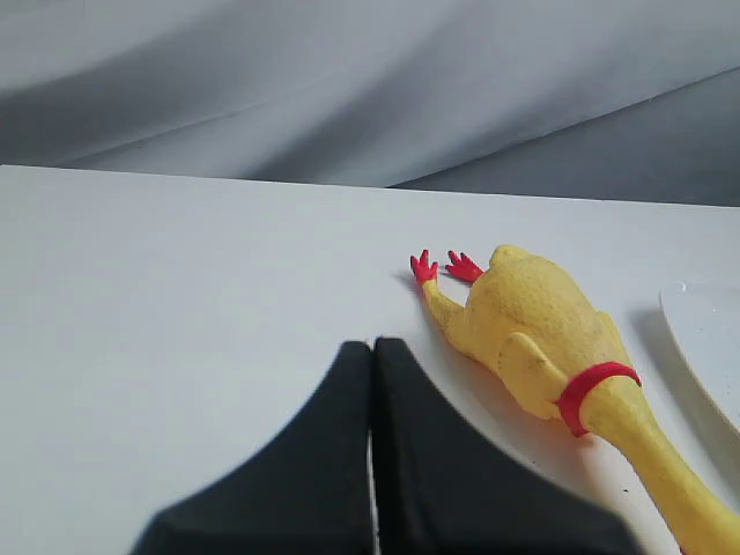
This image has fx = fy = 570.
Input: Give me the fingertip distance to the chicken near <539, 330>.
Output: 9.4 inches
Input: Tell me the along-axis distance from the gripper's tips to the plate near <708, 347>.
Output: 10.3 inches
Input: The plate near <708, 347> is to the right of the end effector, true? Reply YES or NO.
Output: YES
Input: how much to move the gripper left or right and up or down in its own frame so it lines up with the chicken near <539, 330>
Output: 3.9 inches to the right and 3.5 inches down
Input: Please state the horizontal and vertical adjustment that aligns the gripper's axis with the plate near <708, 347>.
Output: 9.5 inches to the right and 5.4 inches down
